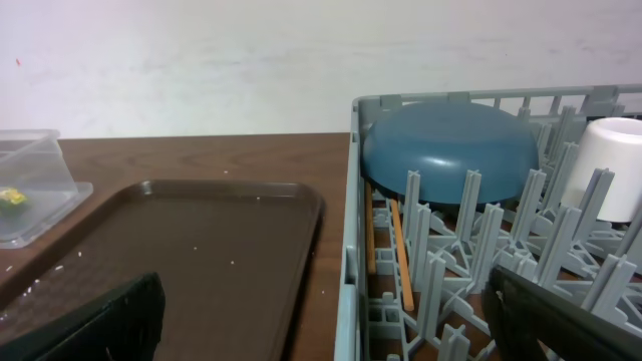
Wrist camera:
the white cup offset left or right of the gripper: 26.7 centimeters to the right
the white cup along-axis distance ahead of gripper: 21.3 centimeters
